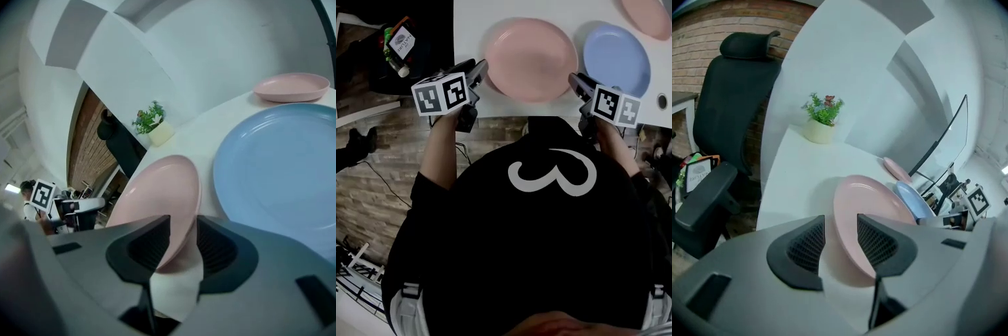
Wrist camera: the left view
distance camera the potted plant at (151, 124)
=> 44.5 cm.
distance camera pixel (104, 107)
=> 79.9 cm.
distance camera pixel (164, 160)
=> 26.3 cm.
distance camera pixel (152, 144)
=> 60.1 cm.
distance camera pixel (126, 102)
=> 51.5 cm.
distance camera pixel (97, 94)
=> 51.8 cm.
